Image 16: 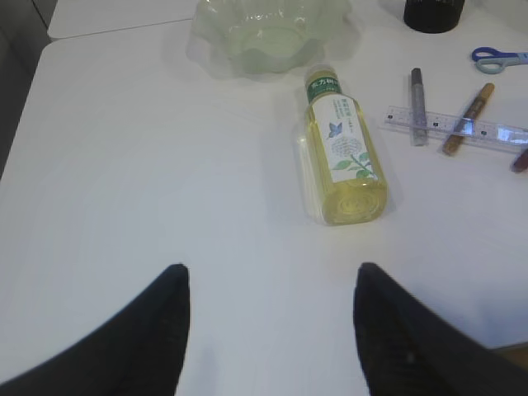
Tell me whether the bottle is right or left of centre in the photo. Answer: Right.
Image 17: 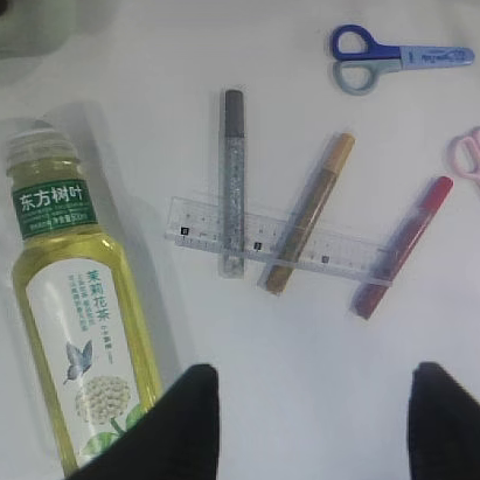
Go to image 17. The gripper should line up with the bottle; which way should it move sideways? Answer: Left.
